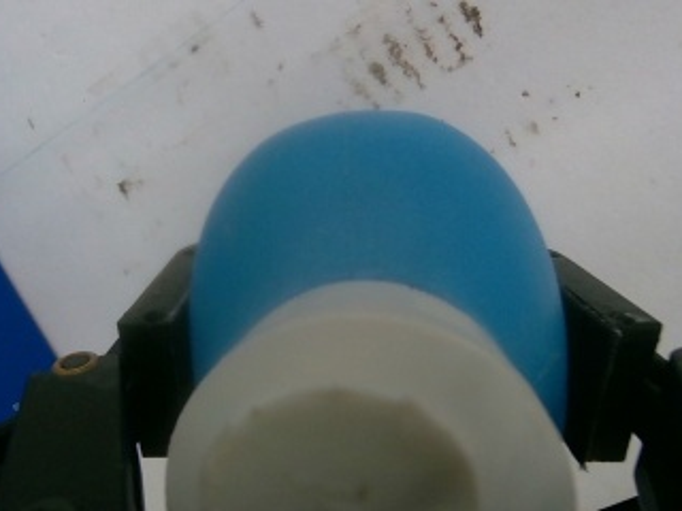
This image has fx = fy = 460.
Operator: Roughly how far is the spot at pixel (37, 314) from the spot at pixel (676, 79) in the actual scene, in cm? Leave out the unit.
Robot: 32.7
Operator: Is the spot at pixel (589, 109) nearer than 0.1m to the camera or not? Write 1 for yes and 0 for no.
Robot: 0
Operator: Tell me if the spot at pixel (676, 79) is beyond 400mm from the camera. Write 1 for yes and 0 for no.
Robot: 0
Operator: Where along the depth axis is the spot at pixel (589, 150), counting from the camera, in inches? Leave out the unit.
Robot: 8.1
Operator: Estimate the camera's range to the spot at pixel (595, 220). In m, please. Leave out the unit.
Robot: 0.212
